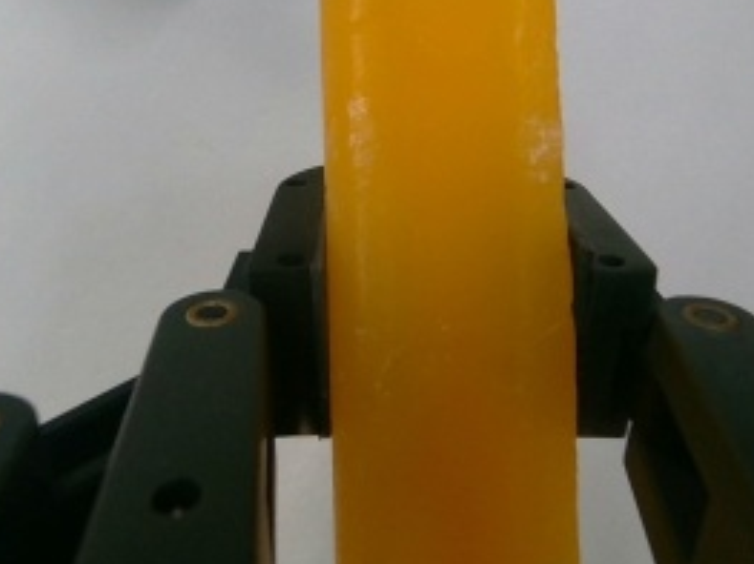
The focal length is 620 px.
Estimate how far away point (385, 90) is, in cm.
8.6
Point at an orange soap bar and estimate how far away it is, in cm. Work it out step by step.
Pixel: (445, 213)
Edge pixels: (327, 253), (565, 248)
Span in pixels = √((565 − 327)² + (253 − 248)²) = 238 px
Real span ≈ 3.3 cm
Distance from the camera = focal length × real span ÷ span in pixels = 620 × 3.3 ÷ 238 = 8.6 cm
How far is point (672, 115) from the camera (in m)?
0.20
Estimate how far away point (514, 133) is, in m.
0.09
